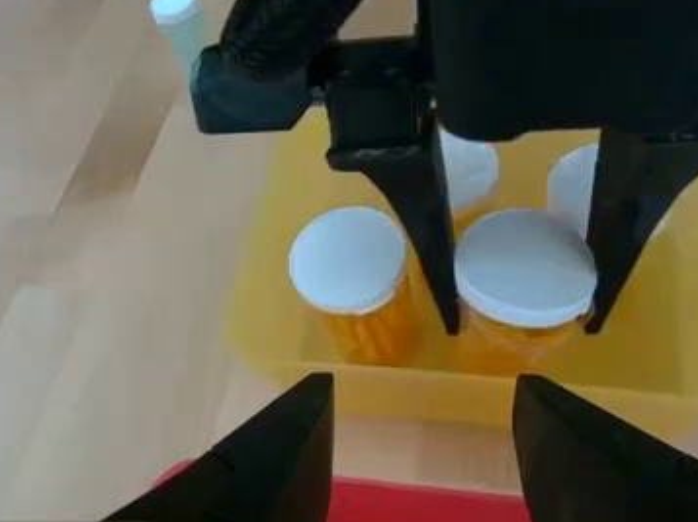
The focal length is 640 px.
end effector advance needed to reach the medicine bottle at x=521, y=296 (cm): 8.9
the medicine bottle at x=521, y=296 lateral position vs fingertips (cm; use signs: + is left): -3.8
